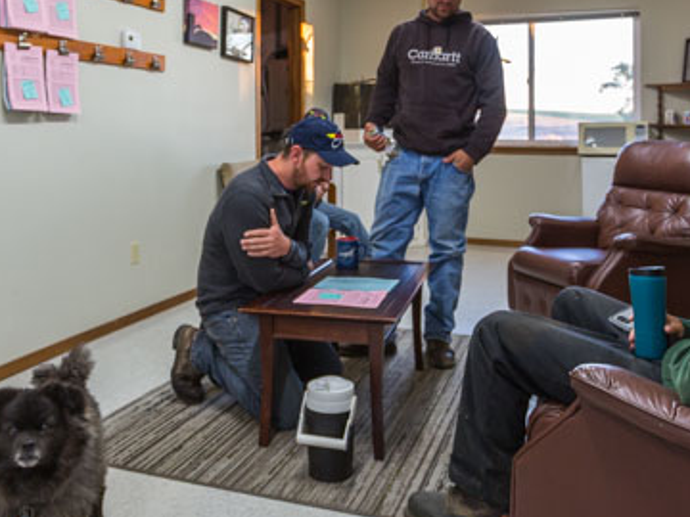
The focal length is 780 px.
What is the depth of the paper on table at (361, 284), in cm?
257.2
